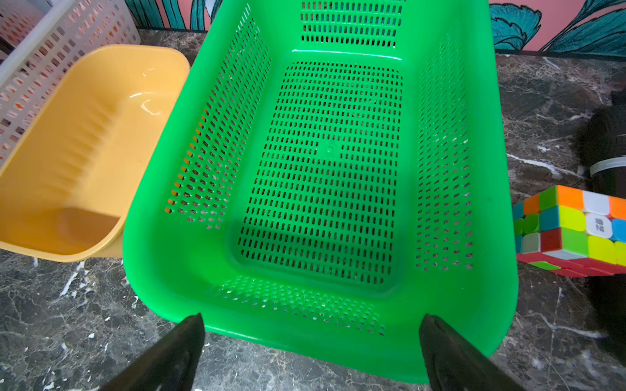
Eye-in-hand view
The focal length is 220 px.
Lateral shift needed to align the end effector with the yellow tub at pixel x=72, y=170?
I'd say 11.9 in to the left.
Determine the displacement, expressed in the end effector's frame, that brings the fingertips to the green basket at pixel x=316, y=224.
Move 0.2 in to the right, 1.8 in down and 5.8 in forward.
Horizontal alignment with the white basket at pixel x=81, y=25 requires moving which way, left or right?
Pretty sure it's left.
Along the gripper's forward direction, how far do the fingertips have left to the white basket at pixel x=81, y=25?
10.7 in more.
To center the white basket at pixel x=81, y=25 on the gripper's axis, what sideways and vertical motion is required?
In the end effector's frame, pointing the fingers straight at the white basket at pixel x=81, y=25 calls for a shift of 11.4 in to the left and 5.9 in up.
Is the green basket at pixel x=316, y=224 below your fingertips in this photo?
No.
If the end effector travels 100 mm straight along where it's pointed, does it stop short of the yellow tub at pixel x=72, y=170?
yes
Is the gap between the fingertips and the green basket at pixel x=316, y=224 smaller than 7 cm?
no
